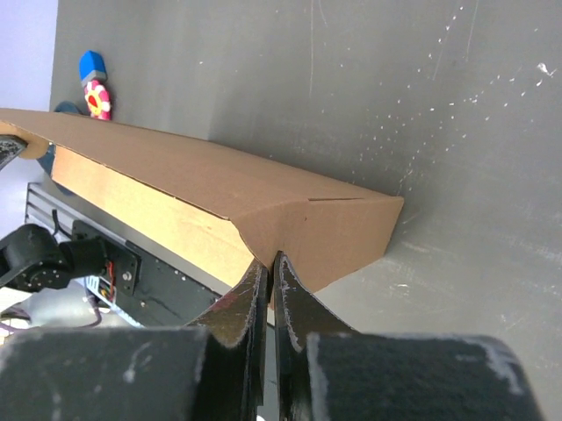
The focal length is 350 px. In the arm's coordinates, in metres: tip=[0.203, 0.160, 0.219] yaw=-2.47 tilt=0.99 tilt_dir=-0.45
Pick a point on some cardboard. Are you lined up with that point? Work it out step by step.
Cardboard: pixel (219, 205)
Going straight down, the gripper lands at: (319, 249)
Error right in the image ≈ -0.012 m
Error up in the image ≈ 0.024 m
Image right, in the arm's axes = (cos(yaw), sin(yaw)) = (cos(-2.47), sin(-2.47)) = (-0.783, -0.622)
Image up, in the arm's axes = (-sin(yaw), cos(yaw)) = (0.622, -0.783)
Move = error right × image right + error up × image up = -0.012 × (-0.783, -0.622) + 0.024 × (0.622, -0.783) = (0.024, -0.011) m
New position = tip + move = (0.203, 0.160) + (0.024, -0.011) = (0.227, 0.149) m
Distance to move = √(0.024² + (-0.011)²) = 0.026 m
Lined up (within 0.02 m)? 0.026 ≥ 0.02, so no
